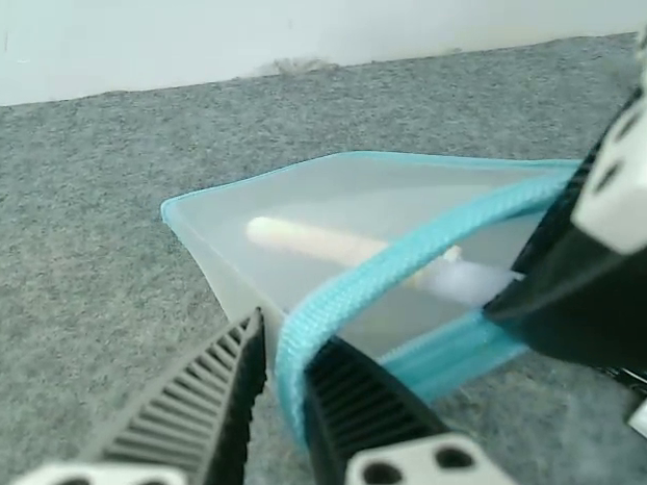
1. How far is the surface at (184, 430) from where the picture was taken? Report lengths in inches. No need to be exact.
3
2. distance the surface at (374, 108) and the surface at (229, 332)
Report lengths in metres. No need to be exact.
0.24
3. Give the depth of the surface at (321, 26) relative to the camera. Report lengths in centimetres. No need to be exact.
37
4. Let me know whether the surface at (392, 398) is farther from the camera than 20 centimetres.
no
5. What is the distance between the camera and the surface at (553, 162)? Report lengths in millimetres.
274
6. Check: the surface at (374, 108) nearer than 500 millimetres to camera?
yes
